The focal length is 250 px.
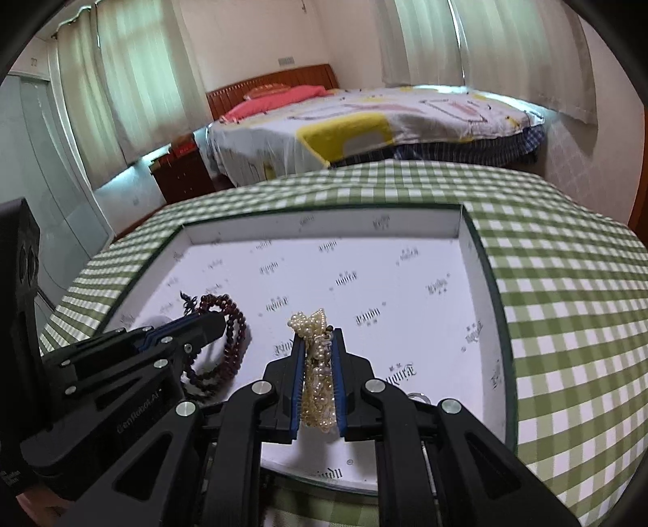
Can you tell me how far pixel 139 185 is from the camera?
1.798 metres

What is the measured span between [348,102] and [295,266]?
861 millimetres

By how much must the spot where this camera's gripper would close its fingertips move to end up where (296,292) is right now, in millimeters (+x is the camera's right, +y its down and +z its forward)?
(-17, -25, 68)

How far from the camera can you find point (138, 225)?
1.978 metres

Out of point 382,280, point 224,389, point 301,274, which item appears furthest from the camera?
point 301,274

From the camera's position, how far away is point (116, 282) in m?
0.300

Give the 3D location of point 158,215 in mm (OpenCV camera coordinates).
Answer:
(-407, -162, 534)

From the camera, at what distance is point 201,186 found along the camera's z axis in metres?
1.843

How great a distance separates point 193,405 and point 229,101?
250.4 centimetres

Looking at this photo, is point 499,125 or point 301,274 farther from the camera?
point 499,125

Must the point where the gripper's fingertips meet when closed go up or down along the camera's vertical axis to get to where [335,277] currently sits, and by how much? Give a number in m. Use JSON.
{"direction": "up", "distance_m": 0.037}

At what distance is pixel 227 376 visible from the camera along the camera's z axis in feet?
0.495

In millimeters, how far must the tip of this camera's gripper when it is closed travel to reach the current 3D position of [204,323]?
72

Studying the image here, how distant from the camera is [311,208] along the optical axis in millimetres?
230

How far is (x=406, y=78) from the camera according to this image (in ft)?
4.238

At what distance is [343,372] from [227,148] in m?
1.309

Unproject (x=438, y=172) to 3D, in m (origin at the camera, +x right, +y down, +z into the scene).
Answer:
(0.200, -0.174, 0.348)

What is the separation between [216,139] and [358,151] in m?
1.404

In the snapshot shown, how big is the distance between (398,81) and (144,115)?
2131mm

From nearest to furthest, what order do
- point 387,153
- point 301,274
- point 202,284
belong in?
point 301,274 → point 202,284 → point 387,153

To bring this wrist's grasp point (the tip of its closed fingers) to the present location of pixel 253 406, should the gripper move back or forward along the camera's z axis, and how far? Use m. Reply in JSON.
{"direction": "back", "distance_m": 0.063}

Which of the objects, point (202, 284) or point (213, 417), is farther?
point (202, 284)

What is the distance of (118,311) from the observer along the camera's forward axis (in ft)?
0.652

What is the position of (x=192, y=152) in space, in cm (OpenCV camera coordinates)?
(-100.3, -101.6, 164.1)

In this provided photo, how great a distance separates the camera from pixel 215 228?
276 millimetres

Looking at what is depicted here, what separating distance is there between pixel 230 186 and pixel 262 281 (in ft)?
6.904
